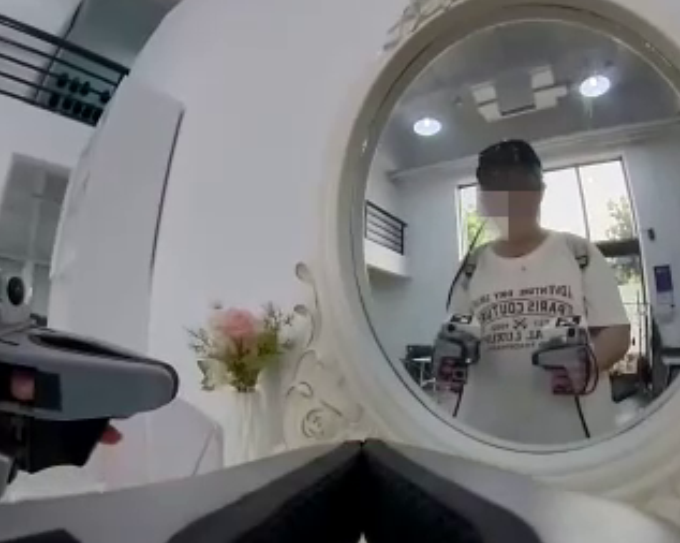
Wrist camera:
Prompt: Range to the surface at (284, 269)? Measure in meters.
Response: ~0.540 m

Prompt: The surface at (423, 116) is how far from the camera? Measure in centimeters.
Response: ~45.0 cm

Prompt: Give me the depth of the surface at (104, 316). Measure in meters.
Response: ~0.900 m

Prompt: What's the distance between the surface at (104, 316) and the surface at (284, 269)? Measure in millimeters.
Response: ~756 mm

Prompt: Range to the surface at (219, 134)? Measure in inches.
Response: ~33.5 in

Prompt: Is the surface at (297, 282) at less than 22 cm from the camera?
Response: Nope

